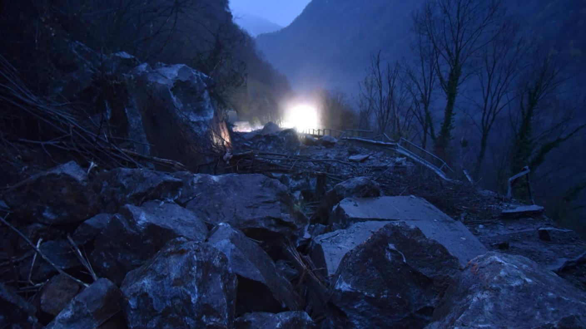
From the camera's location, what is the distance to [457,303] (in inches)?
51.1

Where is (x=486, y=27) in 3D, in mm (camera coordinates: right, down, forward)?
(12607, -8951, 20969)

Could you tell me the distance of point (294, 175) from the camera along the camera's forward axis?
5383 millimetres

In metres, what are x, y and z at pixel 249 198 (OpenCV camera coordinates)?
(-0.43, 0.33, 3.13)

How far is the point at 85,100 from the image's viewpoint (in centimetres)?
610

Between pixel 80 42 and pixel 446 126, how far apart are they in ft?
56.1

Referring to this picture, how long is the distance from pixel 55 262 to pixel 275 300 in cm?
141

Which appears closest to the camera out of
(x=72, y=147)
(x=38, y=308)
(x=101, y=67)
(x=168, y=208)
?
(x=38, y=308)

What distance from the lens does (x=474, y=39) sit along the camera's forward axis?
18.9 meters

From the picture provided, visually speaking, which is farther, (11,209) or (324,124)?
(324,124)

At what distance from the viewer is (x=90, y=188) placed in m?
2.41

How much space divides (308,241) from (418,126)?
79.1ft

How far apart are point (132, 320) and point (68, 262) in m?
1.00

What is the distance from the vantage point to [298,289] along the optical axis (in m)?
2.34

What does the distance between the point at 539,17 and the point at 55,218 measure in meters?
44.0

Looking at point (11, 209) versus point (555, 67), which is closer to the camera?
point (11, 209)

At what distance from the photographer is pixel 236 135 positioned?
10711 mm

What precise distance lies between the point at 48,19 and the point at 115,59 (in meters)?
1.77

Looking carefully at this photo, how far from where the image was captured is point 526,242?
4.12m

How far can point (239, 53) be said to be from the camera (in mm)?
30719

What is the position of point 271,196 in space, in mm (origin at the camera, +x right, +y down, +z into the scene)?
(-209, 316, 3199)

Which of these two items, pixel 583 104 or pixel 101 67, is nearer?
pixel 101 67

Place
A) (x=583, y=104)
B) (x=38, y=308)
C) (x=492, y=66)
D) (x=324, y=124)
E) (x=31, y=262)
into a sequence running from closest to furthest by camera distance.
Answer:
1. (x=38, y=308)
2. (x=31, y=262)
3. (x=583, y=104)
4. (x=492, y=66)
5. (x=324, y=124)
